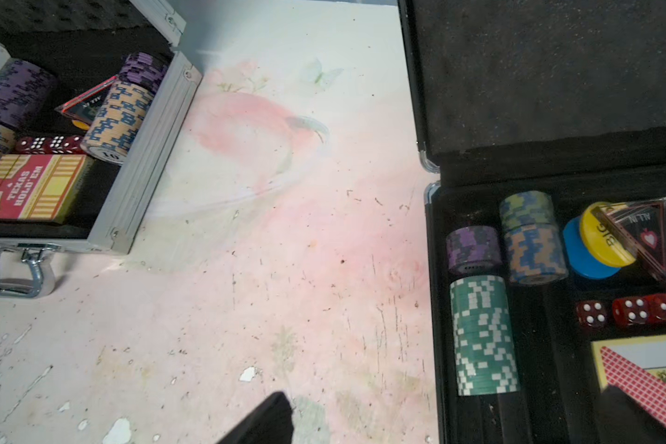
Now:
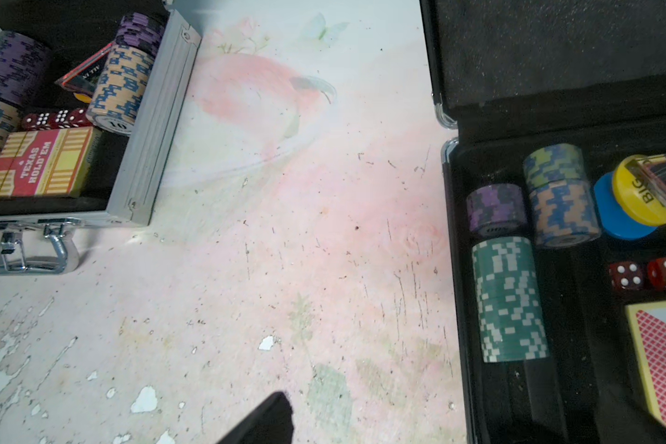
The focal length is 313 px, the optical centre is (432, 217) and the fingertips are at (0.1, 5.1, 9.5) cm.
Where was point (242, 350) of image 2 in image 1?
[223, 381]
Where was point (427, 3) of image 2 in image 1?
[413, 66]
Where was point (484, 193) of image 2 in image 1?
[462, 234]
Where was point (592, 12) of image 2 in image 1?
[558, 78]
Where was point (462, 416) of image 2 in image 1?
out of view
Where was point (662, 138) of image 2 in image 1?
[623, 188]
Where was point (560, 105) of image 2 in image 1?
[532, 155]
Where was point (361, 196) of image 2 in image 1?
[348, 231]
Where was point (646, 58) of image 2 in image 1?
[607, 118]
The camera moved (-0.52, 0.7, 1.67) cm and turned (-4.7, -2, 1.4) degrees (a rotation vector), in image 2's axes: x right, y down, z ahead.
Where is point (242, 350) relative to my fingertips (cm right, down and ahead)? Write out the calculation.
Same point in image 1: (223, 381)
Lens distortion: small
Corrected for the turn = (223, 381) rotated by (4.7, 2, -1.4) degrees = (249, 351)
Shift in x = 249 - 242 = 7 px, too small to triangulate
Depth ≈ 24.3 cm
Right of the camera ≈ -14.7 cm
Down from the camera ≈ 9.6 cm
From the fingertips = (right, down, depth) - fingertips = (-14.7, 9.6, 24.3) - (0.1, 5.1, 9.5) = (-14.8, 4.5, 14.8) cm
Between the fingers? no
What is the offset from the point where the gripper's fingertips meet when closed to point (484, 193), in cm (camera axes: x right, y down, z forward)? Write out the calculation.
Same point in image 1: (462, 234)
Lens distortion: small, but non-square pixels can throw off triangulation
Depth ≈ 21.4 cm
Right of the camera = (x - centre x) * depth / focal length = (484 - 432) * 21.4 / 313 = 3.6 cm
Down from the camera = (y - centre y) * depth / focal length = (193 - 217) * 21.4 / 313 = -1.6 cm
From the fingertips = (right, down, depth) - fingertips = (3.6, -1.6, 21.4) - (0.1, 5.1, 9.5) = (3.5, -6.7, 11.9) cm
Between the fingers? no
